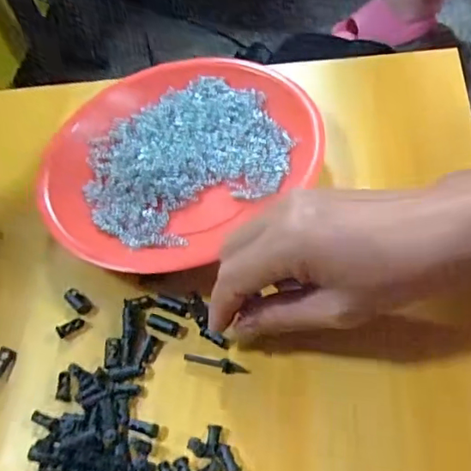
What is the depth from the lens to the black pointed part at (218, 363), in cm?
30.7
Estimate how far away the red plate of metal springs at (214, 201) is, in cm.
38.1
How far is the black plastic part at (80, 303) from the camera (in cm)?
33.7
